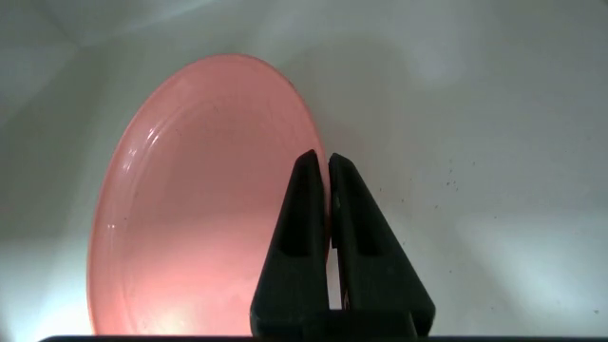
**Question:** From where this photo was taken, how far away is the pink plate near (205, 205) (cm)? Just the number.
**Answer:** 16.7

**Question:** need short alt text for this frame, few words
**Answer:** Black gripper at a pink plate's rim

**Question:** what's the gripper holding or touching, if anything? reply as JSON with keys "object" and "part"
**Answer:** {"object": "pink plate", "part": "rim"}

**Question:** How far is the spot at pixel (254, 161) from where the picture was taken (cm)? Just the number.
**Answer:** 15.1

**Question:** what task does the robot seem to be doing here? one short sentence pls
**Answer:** It seems to be picking up or placing a pink plate in a pale basin or on a pale surface.

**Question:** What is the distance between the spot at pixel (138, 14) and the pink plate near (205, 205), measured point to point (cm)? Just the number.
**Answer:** 40.9

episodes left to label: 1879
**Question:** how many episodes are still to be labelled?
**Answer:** 1879 episodes

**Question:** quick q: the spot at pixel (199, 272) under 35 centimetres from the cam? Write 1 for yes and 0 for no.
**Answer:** 1

